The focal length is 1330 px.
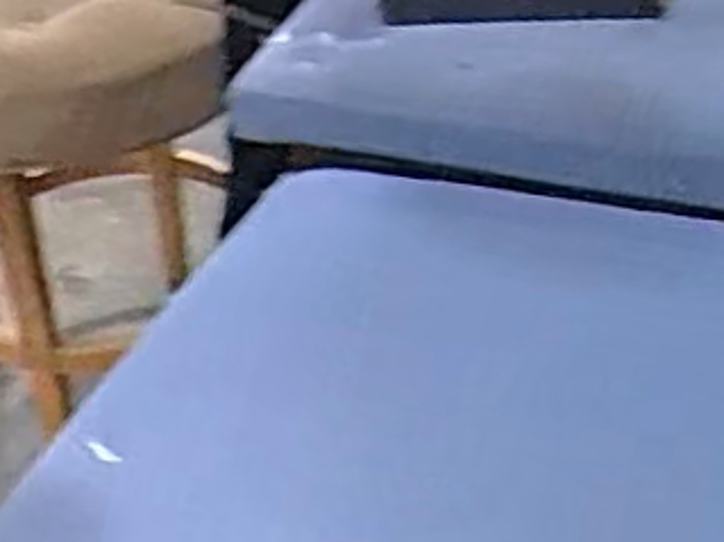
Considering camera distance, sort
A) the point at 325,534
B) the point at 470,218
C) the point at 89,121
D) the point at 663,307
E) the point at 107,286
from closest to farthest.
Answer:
1. the point at 325,534
2. the point at 663,307
3. the point at 470,218
4. the point at 89,121
5. the point at 107,286

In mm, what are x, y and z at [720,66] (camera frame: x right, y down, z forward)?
(207, -119, 800)

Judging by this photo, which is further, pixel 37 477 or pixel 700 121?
pixel 700 121

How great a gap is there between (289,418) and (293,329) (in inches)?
2.61

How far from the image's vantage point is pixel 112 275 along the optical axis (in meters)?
1.945

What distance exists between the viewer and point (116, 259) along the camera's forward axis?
6.349 feet

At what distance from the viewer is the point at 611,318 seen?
2.232 ft

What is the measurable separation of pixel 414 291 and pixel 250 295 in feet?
0.287

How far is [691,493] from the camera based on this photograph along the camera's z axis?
59.4 cm

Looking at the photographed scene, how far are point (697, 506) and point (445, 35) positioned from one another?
36.8 centimetres

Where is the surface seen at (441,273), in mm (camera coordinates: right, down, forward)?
(42, 1, 721)

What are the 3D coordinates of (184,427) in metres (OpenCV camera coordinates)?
(-0.085, 0.076, 0.640)

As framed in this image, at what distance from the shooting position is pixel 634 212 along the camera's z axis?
0.765 meters

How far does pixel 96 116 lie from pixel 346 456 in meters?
0.765

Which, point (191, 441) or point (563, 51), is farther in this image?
point (563, 51)

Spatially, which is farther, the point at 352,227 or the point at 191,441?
the point at 352,227

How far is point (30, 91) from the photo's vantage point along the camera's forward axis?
1.305m

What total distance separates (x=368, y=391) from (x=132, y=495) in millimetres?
126

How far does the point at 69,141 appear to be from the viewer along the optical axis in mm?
1310

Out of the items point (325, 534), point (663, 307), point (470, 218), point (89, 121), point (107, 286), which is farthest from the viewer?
point (107, 286)

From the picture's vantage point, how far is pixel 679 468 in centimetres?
60.2

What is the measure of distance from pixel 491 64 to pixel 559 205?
105 millimetres

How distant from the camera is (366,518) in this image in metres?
0.592
